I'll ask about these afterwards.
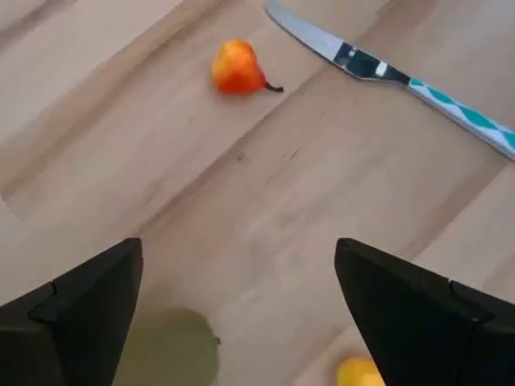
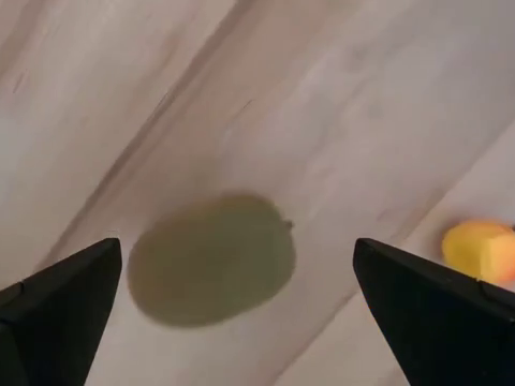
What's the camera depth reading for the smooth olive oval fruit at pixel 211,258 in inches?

7.0 in

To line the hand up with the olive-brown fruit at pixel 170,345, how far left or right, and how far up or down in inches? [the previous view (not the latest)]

left: 1.4 in / down: 4.1 in

